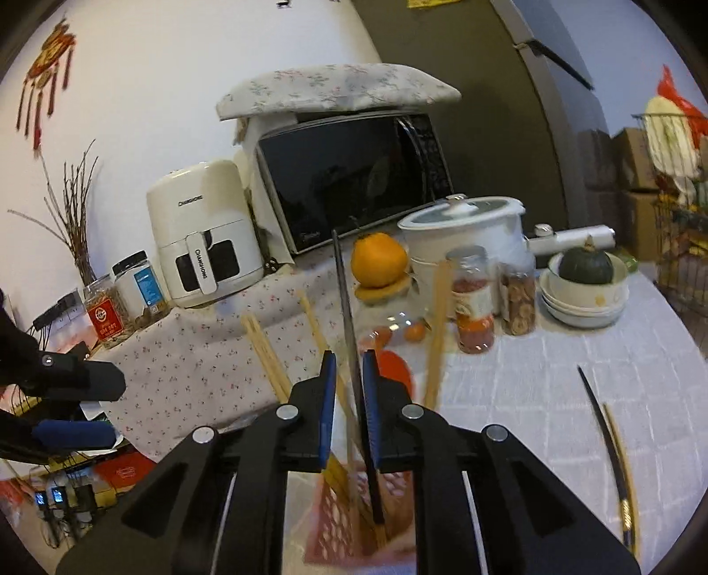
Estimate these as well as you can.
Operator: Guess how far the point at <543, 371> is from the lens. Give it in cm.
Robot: It's about 27.3cm away.
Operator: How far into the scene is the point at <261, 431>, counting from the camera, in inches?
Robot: Looks like 2.6in.
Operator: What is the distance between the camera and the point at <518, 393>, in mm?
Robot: I'd say 263mm.
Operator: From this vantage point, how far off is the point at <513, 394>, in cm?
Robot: Maybe 26.5cm.
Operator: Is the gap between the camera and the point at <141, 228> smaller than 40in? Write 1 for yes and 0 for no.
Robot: 1
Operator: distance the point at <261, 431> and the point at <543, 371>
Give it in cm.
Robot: Just about 34.9cm.
